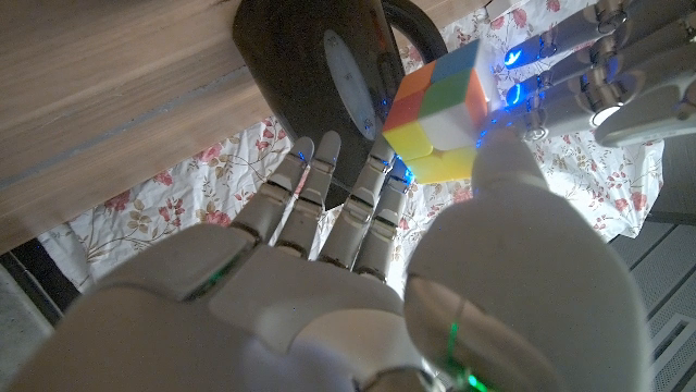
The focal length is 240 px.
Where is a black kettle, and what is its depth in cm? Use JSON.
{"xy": [315, 44], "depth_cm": 20.6}
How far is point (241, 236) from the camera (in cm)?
8.1
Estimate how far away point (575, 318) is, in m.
0.04
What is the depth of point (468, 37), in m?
0.69
